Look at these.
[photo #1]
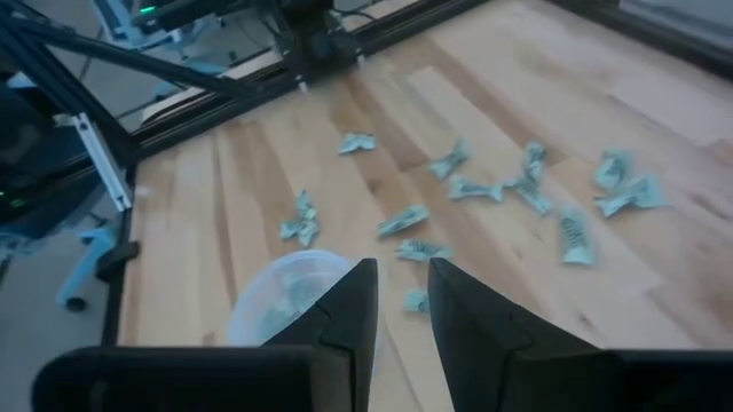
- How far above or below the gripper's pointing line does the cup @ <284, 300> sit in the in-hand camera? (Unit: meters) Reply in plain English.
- Viewed through the wrist-mounted camera, the cup @ <284, 300> is displaced vertically from the gripper's boresight by 0.127 meters down.
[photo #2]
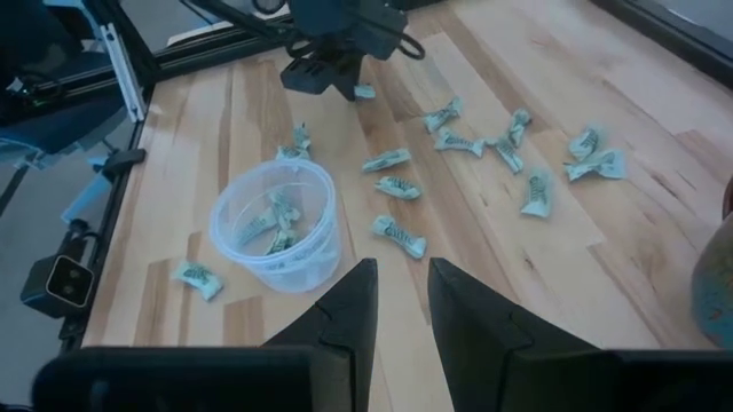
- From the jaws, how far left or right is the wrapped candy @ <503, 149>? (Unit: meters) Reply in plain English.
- The side-to-side move that centers the gripper on the wrapped candy @ <503, 149> is 0.137 meters right.
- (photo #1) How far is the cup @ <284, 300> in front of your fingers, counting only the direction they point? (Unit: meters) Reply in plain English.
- The along-axis distance from the fingertips to the cup @ <284, 300> works out to 0.170 meters.
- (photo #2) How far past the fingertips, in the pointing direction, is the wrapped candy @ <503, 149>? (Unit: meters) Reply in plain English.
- In the gripper's forward direction, the gap from the tips to the wrapped candy @ <503, 149> measures 0.303 meters.
